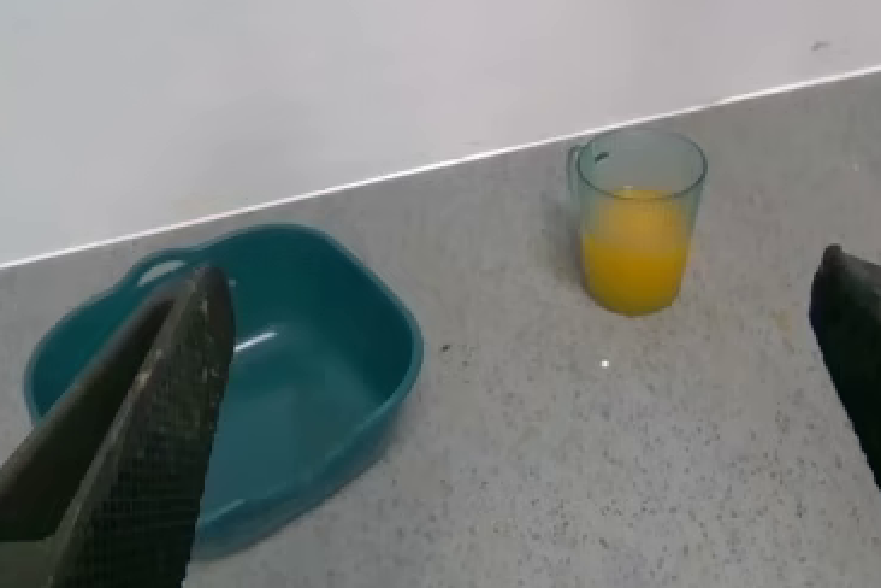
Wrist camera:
> How much length does the cup have in centimetres?
12.9 cm
> Is the cup's width under 14 cm?
yes
> Depth estimate for the tub, please. [centimetres]
54.6 cm
> Tell me how far into the scene the cup sits, measured from the camera. [centimetres]
49.4 cm
